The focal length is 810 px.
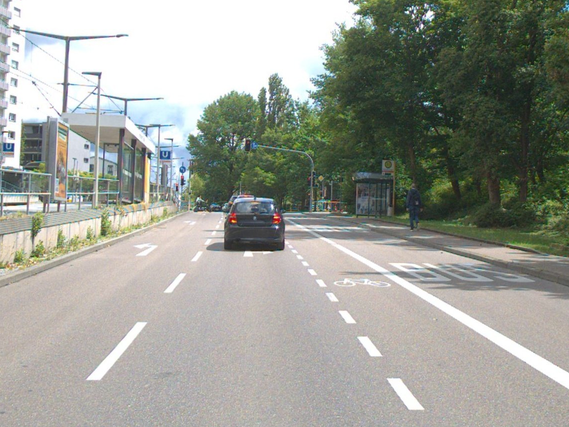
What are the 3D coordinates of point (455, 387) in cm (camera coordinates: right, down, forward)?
(140, 135, 657)

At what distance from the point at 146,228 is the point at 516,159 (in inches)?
631

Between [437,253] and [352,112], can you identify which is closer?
[437,253]

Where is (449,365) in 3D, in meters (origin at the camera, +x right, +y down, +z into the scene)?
(1.52, 1.32, 7.38)

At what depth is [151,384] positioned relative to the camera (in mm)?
6631

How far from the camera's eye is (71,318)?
397 inches

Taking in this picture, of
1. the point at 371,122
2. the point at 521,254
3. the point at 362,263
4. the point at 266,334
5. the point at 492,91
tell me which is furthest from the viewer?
the point at 371,122

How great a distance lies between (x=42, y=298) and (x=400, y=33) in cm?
3788

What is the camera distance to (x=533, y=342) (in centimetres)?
857

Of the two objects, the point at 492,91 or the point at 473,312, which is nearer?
the point at 473,312

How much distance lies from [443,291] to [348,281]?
1.97 m

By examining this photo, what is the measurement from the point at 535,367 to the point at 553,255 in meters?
13.7

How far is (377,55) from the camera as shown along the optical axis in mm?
49724

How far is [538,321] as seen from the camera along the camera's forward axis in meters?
10.1

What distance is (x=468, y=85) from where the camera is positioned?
33769mm

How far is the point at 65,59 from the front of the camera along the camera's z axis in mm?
45391

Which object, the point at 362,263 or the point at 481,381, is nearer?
the point at 481,381

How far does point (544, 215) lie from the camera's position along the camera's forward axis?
34.4 meters

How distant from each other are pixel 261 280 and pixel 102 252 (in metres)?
8.01

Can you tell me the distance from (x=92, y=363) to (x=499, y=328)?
15.7ft

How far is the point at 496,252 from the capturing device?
21474 millimetres

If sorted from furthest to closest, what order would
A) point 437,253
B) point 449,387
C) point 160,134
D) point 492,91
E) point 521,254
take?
point 160,134 > point 492,91 > point 437,253 > point 521,254 > point 449,387

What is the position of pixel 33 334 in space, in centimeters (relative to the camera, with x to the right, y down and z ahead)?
(-272, 125, 885)
